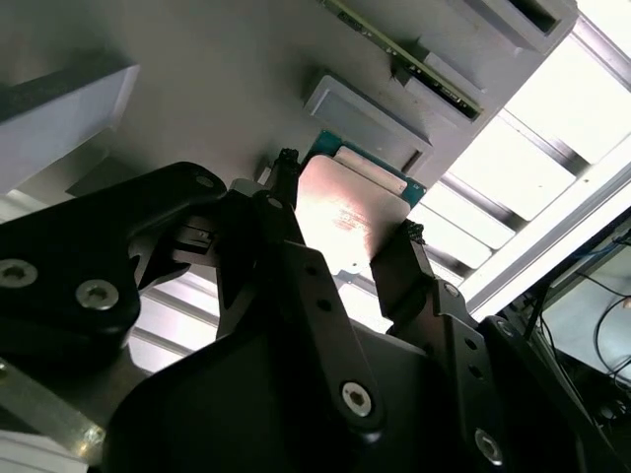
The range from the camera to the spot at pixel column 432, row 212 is 20.9 cm.
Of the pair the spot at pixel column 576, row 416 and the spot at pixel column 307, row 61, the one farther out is the spot at pixel column 307, row 61.
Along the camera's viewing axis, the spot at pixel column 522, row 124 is 18.1 cm out.
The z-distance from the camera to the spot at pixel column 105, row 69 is 15.1 cm.
